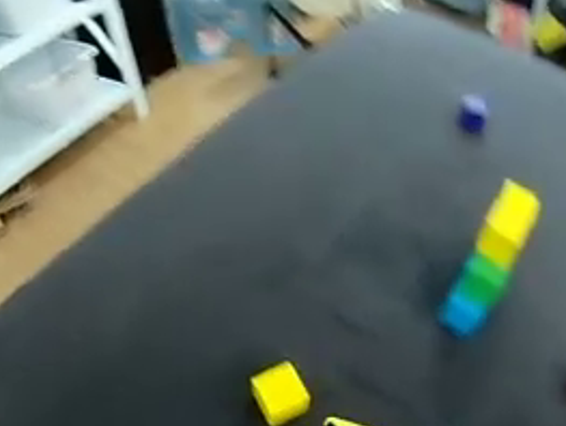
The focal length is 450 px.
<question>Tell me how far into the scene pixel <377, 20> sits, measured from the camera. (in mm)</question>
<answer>764 millimeters</answer>
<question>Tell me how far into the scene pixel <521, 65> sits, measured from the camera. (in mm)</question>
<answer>676 millimeters</answer>
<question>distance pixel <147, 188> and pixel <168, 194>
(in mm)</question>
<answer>28 millimeters</answer>
